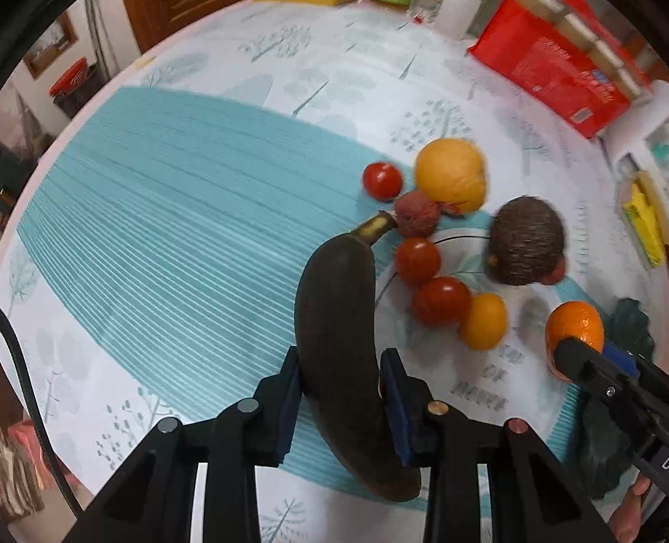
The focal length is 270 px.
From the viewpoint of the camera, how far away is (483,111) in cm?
24.0

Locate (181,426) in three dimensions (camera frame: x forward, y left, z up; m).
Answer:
(0.064, 0.048, -0.047)

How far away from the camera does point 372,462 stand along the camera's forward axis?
9.5 centimetres

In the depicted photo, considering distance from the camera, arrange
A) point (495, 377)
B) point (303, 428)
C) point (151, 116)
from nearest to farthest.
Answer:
point (303, 428) → point (495, 377) → point (151, 116)

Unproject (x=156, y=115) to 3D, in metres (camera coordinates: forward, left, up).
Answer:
(0.188, 0.170, 0.152)

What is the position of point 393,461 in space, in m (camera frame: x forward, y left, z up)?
(0.095, -0.025, -0.083)

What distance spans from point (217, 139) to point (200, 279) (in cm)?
11.5

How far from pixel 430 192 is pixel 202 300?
0.16m

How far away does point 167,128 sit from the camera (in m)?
0.18

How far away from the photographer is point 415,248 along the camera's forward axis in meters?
0.15

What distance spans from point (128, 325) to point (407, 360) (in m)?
0.18

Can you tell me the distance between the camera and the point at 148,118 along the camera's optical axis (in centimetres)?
18.6

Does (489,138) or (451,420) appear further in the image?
(489,138)

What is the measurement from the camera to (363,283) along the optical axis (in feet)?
0.36

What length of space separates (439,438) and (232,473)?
2.26 inches

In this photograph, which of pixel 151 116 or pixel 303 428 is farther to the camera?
pixel 151 116

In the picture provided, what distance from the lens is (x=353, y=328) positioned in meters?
0.10

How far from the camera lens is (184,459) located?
0.06 metres

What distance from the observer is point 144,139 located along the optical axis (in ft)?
0.58

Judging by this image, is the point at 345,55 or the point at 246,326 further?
the point at 345,55

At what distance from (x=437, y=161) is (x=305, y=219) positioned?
93 millimetres

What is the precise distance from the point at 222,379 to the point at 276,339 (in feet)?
0.13

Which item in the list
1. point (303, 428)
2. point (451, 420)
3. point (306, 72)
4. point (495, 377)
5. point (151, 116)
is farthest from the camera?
point (306, 72)
